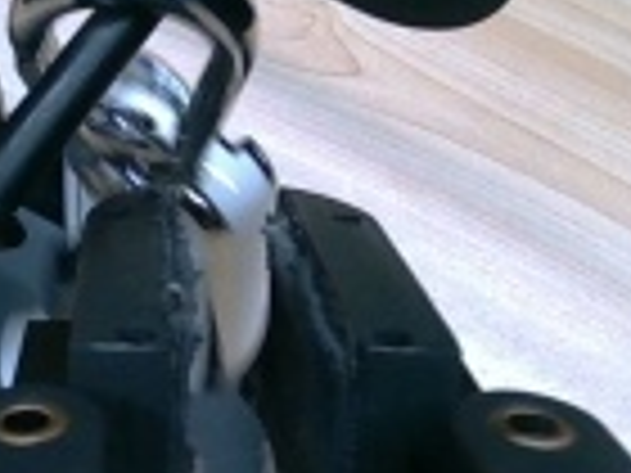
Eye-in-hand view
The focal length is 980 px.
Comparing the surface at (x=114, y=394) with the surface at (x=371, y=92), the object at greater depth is the surface at (x=371, y=92).
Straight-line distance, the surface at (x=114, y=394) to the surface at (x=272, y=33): 24.1 cm.
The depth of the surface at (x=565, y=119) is 30.7 cm.
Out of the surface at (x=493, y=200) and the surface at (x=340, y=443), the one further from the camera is the surface at (x=493, y=200).
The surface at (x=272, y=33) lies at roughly 30.3 cm from the camera.
